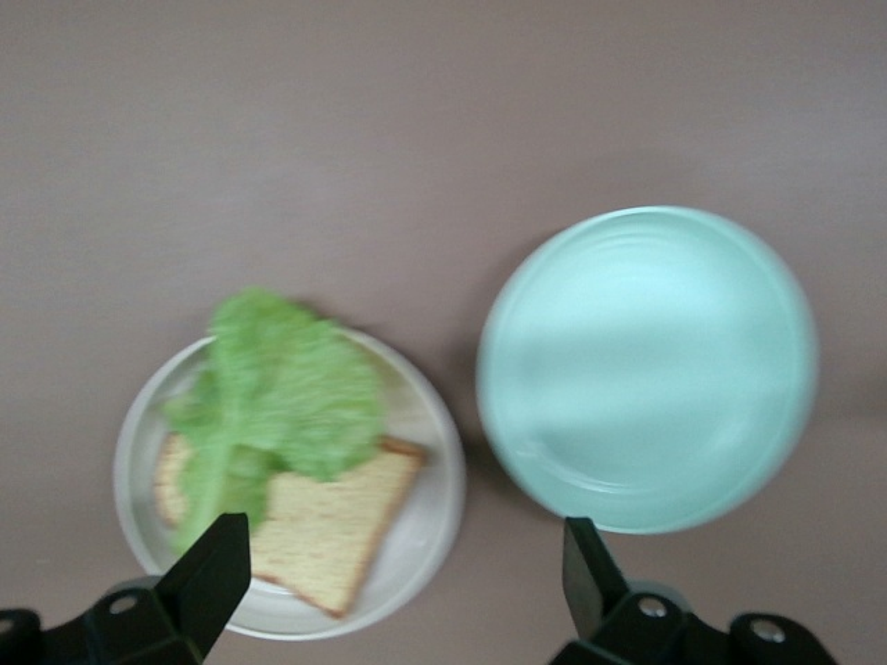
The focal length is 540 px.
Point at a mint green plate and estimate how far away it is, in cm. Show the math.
Pixel: (647, 356)
Opposite edges: (647, 208), (647, 532)
Size in the image = 532 - 208 = 324 px
Real size ≈ 19.7 cm
Distance = focal length * real size / size in the image = 540 * 19.7 / 324 = 32.8 cm
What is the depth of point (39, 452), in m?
0.33
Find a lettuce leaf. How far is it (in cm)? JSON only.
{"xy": [284, 398], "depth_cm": 28.3}
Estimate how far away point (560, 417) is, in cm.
33.9
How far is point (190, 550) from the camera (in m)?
0.13
